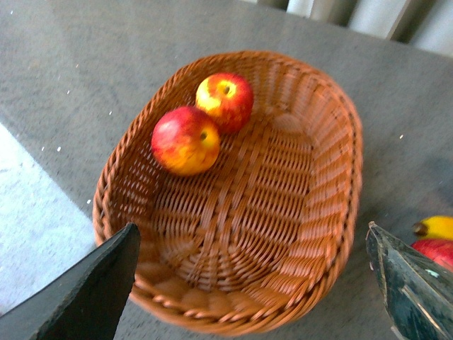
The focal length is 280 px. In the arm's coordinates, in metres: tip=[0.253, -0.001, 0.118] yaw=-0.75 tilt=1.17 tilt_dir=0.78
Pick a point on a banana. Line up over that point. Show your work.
Banana: pixel (434, 227)
Where the gripper would land: (218, 308)
Offset right in the picture ≈ 0.219 m
Offset up in the picture ≈ 0.083 m
Picture right, in the arm's axes = (cos(yaw), sin(yaw)) = (cos(-0.75), sin(-0.75)) = (0.732, -0.682)
Picture up, in the arm's axes = (-sin(yaw), cos(yaw)) = (0.682, 0.732)
Move = offset right × picture right + offset up × picture up = 0.219 × (0.732, -0.682) + 0.083 × (0.682, 0.732) = (0.217, -0.089) m
Goal = tip + move = (0.253, -0.001) + (0.217, -0.089) = (0.470, -0.090) m
Distance to move = √(0.217² + (-0.089)²) = 0.235 m
Lined up already (within 0.02 m)? 0.235 ≥ 0.02, so no
